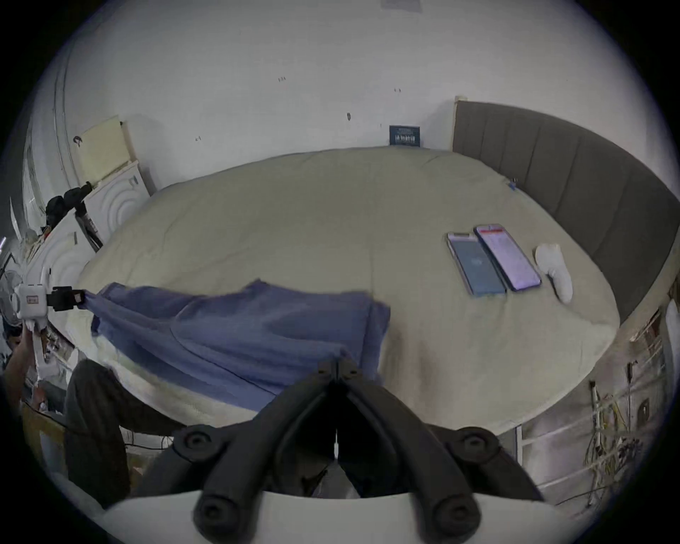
[INFO] depth of point x=216, y=370: 6.9 inches
[INFO] depth of point x=307, y=157: 34.5 inches
[INFO] depth of point x=412, y=327: 9.0 inches
[INFO] depth of point x=212, y=291: 11.6 inches
[INFO] depth of point x=316, y=309: 9.5 inches
[INFO] depth of point x=411, y=262: 11.9 inches
